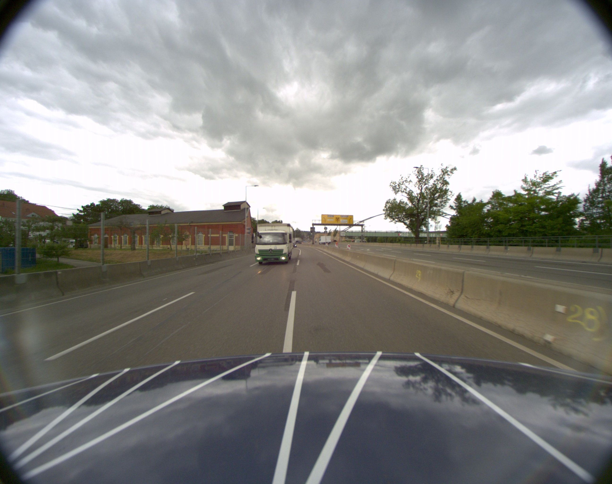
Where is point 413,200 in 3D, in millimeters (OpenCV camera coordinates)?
(20770, -8500, 41859)

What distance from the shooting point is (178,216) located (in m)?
45.8

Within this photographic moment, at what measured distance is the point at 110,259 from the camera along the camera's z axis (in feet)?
104

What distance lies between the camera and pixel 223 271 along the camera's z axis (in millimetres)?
13432

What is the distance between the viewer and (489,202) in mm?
24408

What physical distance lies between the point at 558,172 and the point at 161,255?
4448 centimetres

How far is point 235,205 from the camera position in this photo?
43306 millimetres

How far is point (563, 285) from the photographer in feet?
23.9

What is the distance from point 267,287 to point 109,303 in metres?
4.74

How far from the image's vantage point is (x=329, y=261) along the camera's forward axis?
59.0 ft

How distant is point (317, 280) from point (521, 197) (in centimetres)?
2149

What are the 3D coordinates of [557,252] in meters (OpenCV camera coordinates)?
(15.95, 0.53, 13.71)

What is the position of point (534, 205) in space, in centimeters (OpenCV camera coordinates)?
(1982, -337, 1874)

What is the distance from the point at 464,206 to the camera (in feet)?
88.9

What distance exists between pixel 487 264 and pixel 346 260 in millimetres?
8764

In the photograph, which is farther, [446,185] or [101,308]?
[446,185]

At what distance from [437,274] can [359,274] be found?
4962 millimetres

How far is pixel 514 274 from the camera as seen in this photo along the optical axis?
953cm

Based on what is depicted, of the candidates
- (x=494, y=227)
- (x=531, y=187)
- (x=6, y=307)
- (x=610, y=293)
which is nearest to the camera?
(x=6, y=307)

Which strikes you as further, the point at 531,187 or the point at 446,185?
the point at 446,185

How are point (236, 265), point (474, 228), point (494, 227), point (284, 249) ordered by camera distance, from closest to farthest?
1. point (284, 249)
2. point (236, 265)
3. point (494, 227)
4. point (474, 228)

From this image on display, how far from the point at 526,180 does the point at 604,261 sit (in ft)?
39.4

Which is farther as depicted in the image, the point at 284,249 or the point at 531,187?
the point at 531,187
